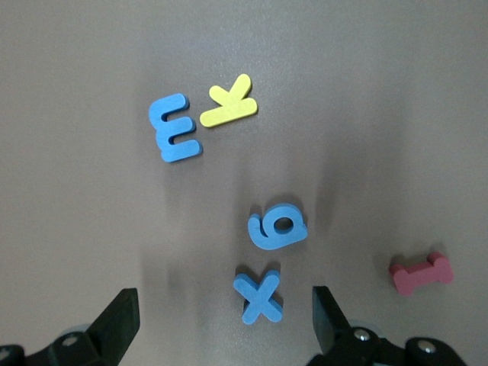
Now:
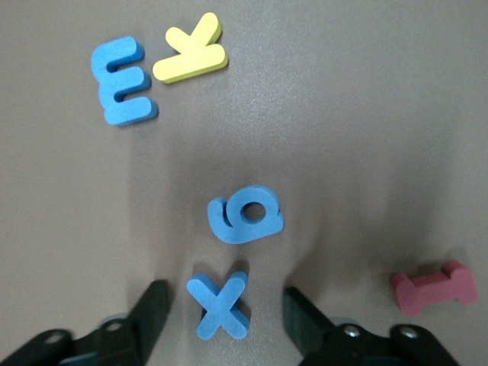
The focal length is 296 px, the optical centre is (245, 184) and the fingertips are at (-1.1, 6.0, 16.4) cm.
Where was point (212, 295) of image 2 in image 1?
[253, 290]
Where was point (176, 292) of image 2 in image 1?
[223, 289]
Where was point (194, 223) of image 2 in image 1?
[236, 235]
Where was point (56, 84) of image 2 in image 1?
[118, 130]
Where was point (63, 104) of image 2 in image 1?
[125, 146]
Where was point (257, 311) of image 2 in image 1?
[288, 300]
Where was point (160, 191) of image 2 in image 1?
[207, 211]
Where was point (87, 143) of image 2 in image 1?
[146, 177]
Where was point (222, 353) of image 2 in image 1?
[262, 334]
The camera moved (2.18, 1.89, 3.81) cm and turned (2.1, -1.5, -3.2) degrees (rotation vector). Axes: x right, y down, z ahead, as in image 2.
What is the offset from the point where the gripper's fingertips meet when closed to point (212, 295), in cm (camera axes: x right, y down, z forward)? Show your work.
In image 1: (253, 290)
Lens distortion: small
With the camera's turn undone = (253, 290) rotated by (-2.1, 1.5, 3.2) degrees = (255, 303)
Parallax in x = 255 − 212 = 43 px
Pixels from centre = 255 − 245 = 10 px
Depth = (focal length × move right − pixels from centre × move ahead) ÷ parallax = (296 × 2.18 − 10 × 3.81) ÷ 43 = (645.28 − 38.1) ÷ 43 = 607.18 ÷ 43 = 14.1 cm
Right of the camera = (x − centre x) × depth ÷ focal length = (212 − 245) × 14.1 ÷ 296 = -1.6 cm
Down from the camera = (y − centre y) × depth ÷ focal length = (295 − 184) × 14.1 ÷ 296 = 5.3 cm
From the fingertips = (right, down, depth) − fingertips = (-1.6, 5.3, 14.1) − (-1.1, 6.0, 16.4) = (-0.5, -0.7, -2.3) cm
If I closed now, would that point be between the fingertips? yes
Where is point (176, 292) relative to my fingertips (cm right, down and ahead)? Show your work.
In image 1: (223, 289)
Lens distortion: small
With the camera's turn undone = (223, 289) rotated by (-2.1, 1.5, 3.2) degrees = (224, 300)
Parallax in x = 224 − 176 = 48 px
Pixels from centre = 224 − 245 = -21 px
Depth = (focal length × move right − pixels from centre × move ahead) ÷ parallax = (296 × 2.18 − (-21) × 3.81) ÷ 48 = (645.28 − (-80.01)) ÷ 48 = 725.29 ÷ 48 = 15.1 cm
Right of the camera = (x − centre x) × depth ÷ focal length = (176 − 245) × 15.1 ÷ 296 = -3.5 cm
Down from the camera = (y − centre y) × depth ÷ focal length = (292 − 184) × 15.1 ÷ 296 = 5.5 cm
From the fingertips = (right, down, depth) − fingertips = (-3.5, 5.5, 15.1) − (-1.1, 6.0, 16.4) = (-2.4, -0.5, -1.3) cm
If I closed now, would that point be between the fingertips? maybe
